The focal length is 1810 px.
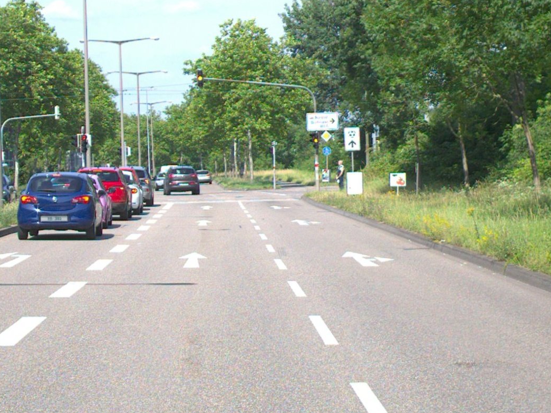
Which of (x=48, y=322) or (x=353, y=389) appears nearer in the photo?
(x=353, y=389)

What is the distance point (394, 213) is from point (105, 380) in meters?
34.2

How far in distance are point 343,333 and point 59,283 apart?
26.6 ft

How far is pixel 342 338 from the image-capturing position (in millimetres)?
16513

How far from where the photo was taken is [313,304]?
20.5 m

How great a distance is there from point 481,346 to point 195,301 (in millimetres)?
6051

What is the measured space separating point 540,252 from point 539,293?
381cm

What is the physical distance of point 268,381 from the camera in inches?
524

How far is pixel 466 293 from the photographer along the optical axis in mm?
22320

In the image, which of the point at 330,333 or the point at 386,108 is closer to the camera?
the point at 330,333

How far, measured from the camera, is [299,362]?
47.8ft

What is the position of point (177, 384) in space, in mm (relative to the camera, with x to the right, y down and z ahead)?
(-711, 1284, 13128)

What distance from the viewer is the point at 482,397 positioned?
12.4 m

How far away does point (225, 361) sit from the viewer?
48.1 ft

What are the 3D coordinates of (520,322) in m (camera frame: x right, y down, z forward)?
(2.44, 1.15, 18.07)

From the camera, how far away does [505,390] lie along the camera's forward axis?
12.7 meters

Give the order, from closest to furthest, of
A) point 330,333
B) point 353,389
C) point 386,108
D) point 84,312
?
point 353,389, point 330,333, point 84,312, point 386,108

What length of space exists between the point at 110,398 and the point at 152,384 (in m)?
0.86

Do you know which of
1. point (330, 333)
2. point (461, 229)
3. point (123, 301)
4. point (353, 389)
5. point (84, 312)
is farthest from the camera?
point (461, 229)

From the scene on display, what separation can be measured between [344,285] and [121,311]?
193 inches

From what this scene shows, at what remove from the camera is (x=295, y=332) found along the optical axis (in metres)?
17.2

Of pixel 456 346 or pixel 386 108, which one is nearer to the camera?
pixel 456 346

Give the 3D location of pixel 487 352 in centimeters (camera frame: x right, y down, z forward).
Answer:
(179, 122, 1523)
